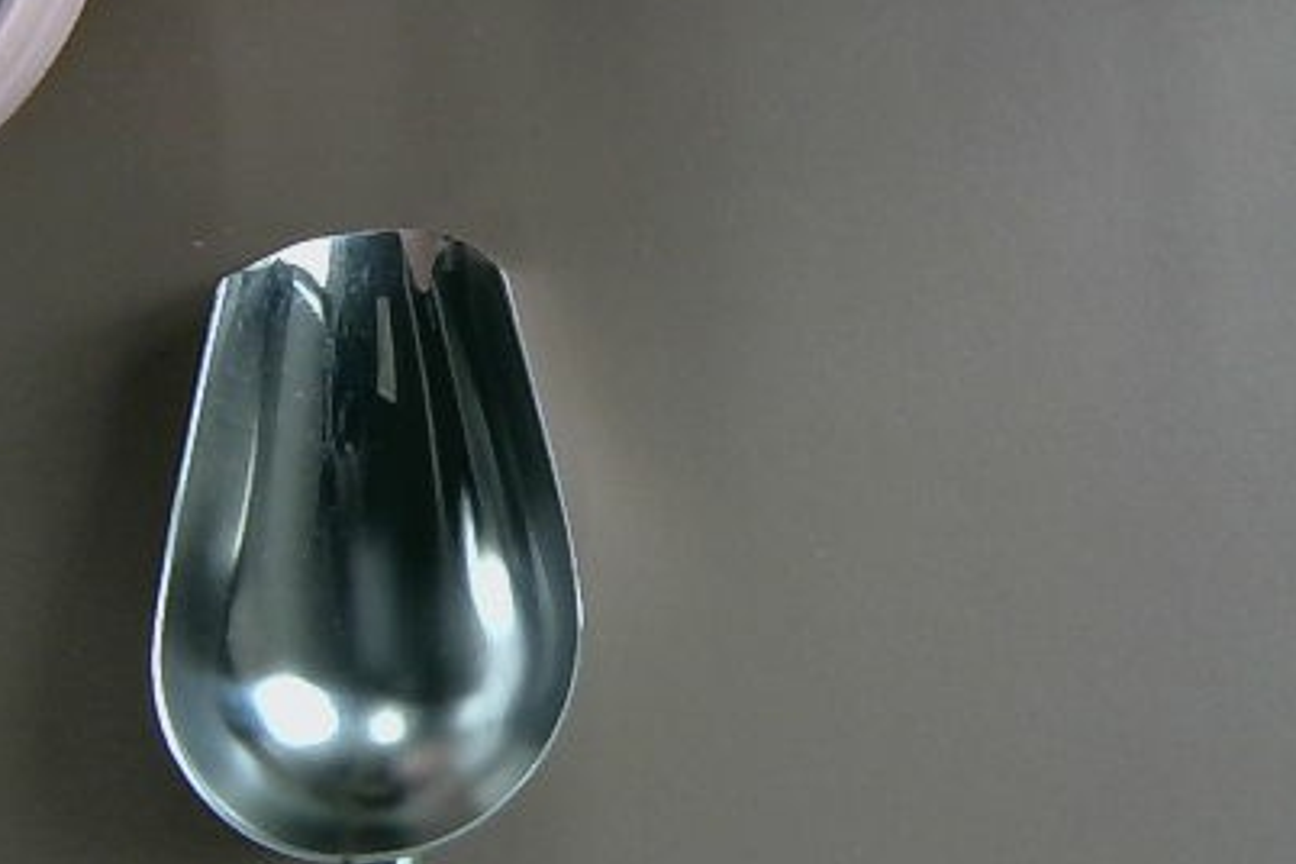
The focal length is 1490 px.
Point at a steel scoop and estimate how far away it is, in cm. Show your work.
Pixel: (365, 556)
Endpoints: (153, 616), (577, 681)
Span in pixels = √((577 - 153)² + (681 - 616)²) = 429 px
Actual span ≈ 10.0 cm
Distance = focal length × actual span / span in pixels = 1490 × 10.0 / 429 = 34.7 cm
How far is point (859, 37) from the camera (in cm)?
38.9
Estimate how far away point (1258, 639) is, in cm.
38.9
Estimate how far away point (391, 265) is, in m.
0.375
